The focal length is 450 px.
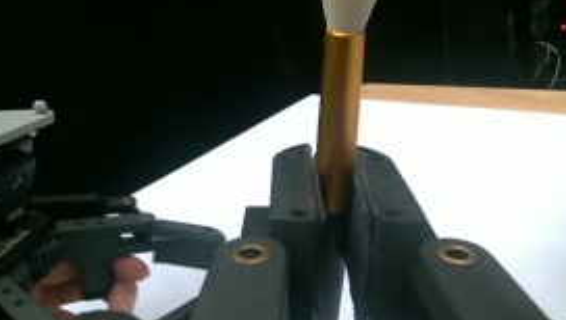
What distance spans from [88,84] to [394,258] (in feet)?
3.56

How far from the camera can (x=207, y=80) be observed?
127.3 centimetres

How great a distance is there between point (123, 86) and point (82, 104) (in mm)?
111

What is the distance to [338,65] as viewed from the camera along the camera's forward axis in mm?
91

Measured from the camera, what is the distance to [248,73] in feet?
4.52

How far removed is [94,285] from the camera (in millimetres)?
243

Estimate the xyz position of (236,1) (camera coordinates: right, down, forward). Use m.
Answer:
(-0.132, -0.452, 1.303)

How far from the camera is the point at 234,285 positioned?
0.07 meters

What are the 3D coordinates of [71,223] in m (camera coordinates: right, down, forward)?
(-0.108, 0.033, 0.232)

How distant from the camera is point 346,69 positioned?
0.299 feet

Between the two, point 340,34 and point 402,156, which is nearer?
point 340,34

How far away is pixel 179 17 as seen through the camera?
118.2 centimetres

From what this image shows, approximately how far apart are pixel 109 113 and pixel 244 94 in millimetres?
425

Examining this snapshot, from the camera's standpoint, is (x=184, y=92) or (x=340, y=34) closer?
(x=340, y=34)

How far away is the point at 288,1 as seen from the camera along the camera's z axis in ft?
4.69

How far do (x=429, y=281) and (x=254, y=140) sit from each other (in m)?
0.49

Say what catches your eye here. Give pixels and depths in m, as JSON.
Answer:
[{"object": "brush", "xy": [338, 90], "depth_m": 0.093}]

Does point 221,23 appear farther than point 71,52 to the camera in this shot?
Yes
